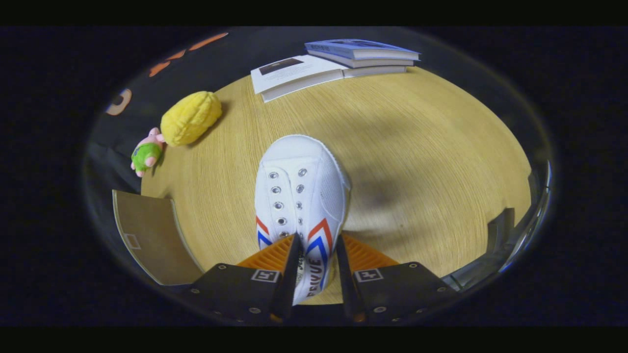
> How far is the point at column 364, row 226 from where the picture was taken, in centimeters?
14.3
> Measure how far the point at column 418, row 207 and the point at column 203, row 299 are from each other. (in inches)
7.8
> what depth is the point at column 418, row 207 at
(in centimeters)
12.9
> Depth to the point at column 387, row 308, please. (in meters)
0.046
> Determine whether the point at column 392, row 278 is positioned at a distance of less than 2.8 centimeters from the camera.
nope
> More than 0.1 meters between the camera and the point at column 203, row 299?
nope
